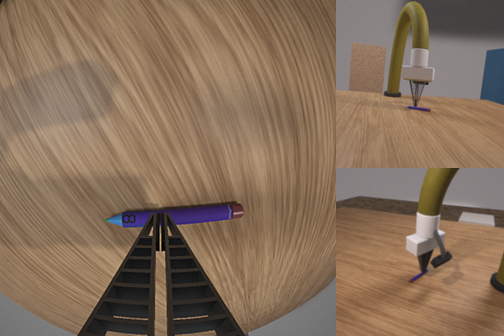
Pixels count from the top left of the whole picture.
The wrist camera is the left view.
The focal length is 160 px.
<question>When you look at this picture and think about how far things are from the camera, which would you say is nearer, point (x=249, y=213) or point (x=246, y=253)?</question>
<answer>Point (x=249, y=213)</answer>
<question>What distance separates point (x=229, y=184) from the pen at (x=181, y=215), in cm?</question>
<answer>4.0 centimetres</answer>
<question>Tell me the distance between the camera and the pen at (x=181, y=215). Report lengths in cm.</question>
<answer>10.2 centimetres</answer>
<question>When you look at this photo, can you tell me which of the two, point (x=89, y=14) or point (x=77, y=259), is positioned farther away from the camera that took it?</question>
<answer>Point (x=77, y=259)</answer>
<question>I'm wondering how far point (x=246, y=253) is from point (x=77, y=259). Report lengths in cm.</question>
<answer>17.4 centimetres</answer>
